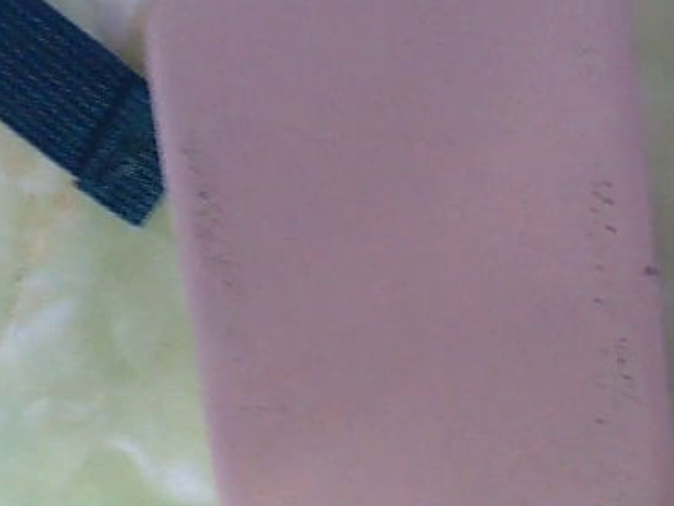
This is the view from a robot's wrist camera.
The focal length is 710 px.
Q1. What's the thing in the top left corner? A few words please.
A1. Dark blue woven strap end

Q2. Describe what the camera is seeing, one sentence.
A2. A close-up of a scuffed pink, flat object with rounded edges on a pale green and cream marbled surface, with the end of a dark blue woven strap beside it.

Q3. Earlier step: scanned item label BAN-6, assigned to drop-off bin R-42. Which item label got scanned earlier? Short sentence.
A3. The scanned item label was BAN-6.

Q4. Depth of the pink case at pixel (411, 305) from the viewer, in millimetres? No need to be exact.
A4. 98 millimeters

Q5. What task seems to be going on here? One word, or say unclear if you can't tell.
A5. Unclear

